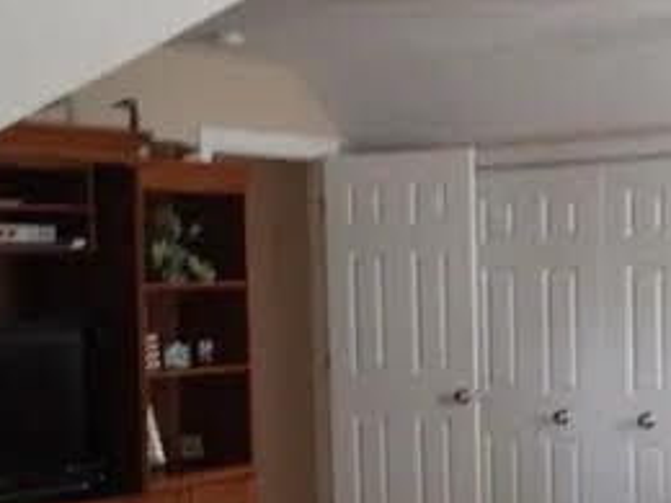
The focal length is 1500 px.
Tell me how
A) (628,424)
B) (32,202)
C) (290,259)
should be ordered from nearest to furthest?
(32,202)
(628,424)
(290,259)

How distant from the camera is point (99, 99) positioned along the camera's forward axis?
5.88m

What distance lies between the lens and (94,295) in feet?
17.5

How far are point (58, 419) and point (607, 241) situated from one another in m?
2.51

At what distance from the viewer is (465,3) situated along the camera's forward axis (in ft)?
17.6

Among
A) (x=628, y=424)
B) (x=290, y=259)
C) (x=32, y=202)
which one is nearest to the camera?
(x=32, y=202)

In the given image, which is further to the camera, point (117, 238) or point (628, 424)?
point (628, 424)

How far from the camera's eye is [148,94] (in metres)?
6.06

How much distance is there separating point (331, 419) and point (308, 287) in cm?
73

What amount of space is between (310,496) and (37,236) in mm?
2830

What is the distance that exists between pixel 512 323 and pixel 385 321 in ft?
1.94

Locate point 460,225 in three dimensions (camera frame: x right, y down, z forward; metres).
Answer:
(0.55, -0.11, 6.62)

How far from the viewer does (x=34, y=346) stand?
501cm

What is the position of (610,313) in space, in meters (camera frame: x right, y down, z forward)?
(1.17, 0.26, 6.32)

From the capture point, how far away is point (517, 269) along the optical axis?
21.7 feet

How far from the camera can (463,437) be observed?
21.7 feet

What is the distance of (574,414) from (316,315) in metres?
1.42

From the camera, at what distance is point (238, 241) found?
5.85m

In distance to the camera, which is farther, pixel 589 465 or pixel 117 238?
pixel 589 465

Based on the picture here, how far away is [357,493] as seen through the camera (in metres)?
6.90

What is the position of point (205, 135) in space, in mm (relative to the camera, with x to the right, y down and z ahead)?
(-534, -474, 6301)

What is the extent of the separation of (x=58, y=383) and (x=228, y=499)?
0.89 meters

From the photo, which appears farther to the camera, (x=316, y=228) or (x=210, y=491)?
(x=316, y=228)
